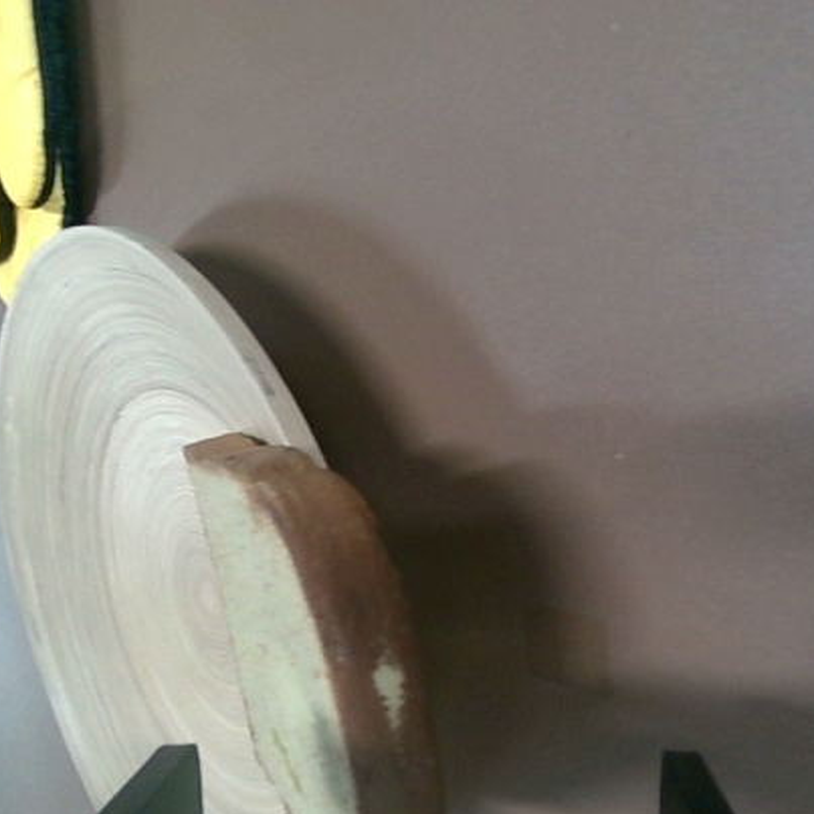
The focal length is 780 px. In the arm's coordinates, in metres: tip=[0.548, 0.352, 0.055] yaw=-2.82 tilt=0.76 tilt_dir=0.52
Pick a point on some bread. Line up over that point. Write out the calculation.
Bread: pixel (316, 611)
Spot straight below the gripper: (604, 668)
Error right in the picture ≈ -0.027 m
Error up in the picture ≈ 0.031 m
Picture right, in the arm's axes = (cos(yaw), sin(yaw)) = (cos(-2.82), sin(-2.82)) = (-0.949, -0.316)
Picture up, in the arm's axes = (-sin(yaw), cos(yaw)) = (0.316, -0.949)
Move = error right × picture right + error up × picture up = -0.027 × (-0.949, -0.316) + 0.031 × (0.316, -0.949) = (0.035, -0.021) m
Target = tip + move = (0.548, 0.352) + (0.035, -0.021) = (0.583, 0.331) m
Length of the move = √(0.035² + (-0.021)²) = 0.041 m
Lined up before moving (within 0.02 m)? 0.041 ≥ 0.02, so no
